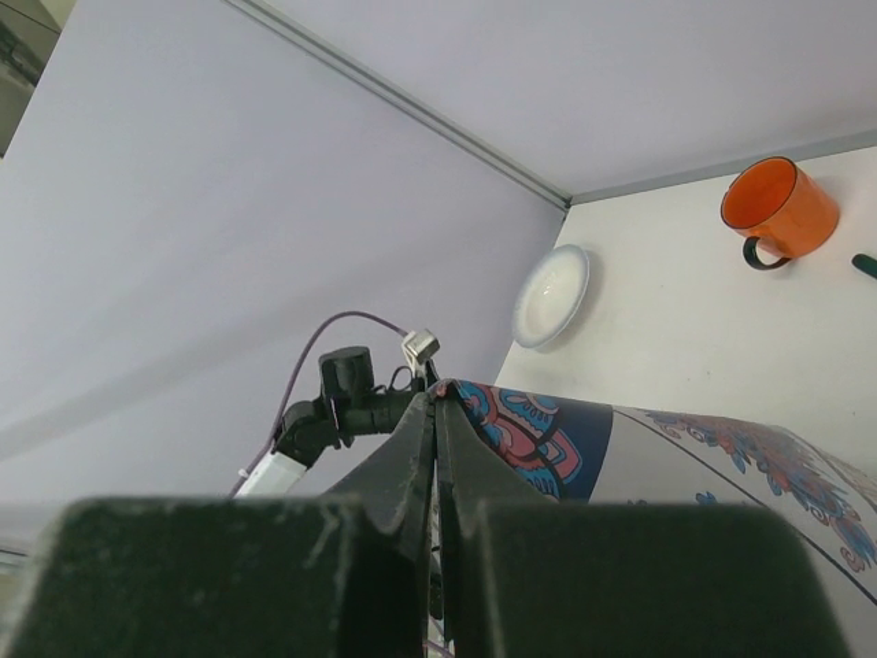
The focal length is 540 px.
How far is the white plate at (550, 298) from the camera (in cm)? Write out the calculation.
True size ≈ 20.7 cm
Edges: (525, 348), (576, 246)
Size in pixels = sqrt((576 - 525)^2 + (348 - 246)^2) = 114 px
Depth = focal length * true size / size in pixels = 540 * 20.7 / 114 = 98.1 cm
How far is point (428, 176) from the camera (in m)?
1.074
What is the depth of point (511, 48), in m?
0.745
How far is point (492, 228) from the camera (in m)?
1.138
